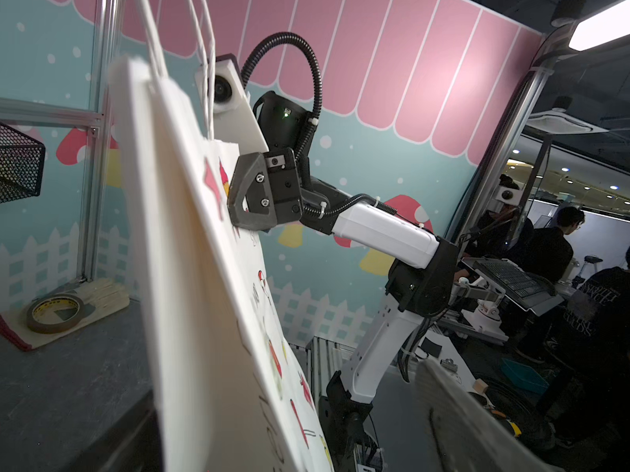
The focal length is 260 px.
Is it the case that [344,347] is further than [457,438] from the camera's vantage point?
Yes

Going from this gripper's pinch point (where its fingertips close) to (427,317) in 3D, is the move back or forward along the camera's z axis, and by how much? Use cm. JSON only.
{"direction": "forward", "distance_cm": 34.7}

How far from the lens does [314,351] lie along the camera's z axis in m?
0.80

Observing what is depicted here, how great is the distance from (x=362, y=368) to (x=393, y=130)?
0.52 m

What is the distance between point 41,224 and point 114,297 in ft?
0.77

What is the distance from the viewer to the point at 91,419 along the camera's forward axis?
1.468ft

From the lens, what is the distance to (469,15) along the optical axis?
1.980 ft

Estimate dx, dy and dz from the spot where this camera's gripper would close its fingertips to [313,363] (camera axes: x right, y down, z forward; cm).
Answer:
(-0.2, 28.9, 65.8)

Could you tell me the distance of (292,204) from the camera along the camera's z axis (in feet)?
0.83

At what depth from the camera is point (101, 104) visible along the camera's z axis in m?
0.63

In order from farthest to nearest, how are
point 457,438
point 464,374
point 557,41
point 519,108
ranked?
point 464,374 → point 519,108 → point 557,41 → point 457,438

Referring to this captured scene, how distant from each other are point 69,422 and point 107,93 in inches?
26.55

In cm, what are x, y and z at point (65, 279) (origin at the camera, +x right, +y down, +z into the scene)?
(-70.4, 11.4, 70.8)

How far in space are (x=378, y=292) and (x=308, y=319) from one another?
23.1cm

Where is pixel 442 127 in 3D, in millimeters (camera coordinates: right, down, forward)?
(318, -255, 673)

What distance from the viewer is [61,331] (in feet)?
1.82

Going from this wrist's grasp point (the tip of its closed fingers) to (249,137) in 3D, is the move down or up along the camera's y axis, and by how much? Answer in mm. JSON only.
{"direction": "up", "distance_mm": 133}

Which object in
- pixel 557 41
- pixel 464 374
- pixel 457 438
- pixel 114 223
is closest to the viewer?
pixel 457 438

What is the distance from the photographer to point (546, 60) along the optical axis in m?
0.60

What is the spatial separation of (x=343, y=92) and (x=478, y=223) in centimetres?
47.5

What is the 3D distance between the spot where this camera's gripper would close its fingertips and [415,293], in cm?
36.3

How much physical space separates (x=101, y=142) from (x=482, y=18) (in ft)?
3.19

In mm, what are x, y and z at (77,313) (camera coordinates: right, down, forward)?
(-551, 168, 585)

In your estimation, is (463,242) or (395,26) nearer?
(395,26)

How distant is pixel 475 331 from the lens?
3.976ft

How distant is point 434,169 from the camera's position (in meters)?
0.70
